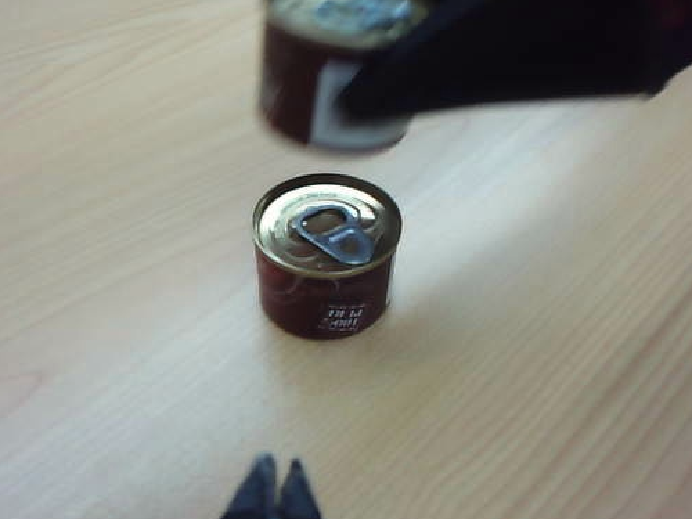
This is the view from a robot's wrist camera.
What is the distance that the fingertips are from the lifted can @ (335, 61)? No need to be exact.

12 centimetres

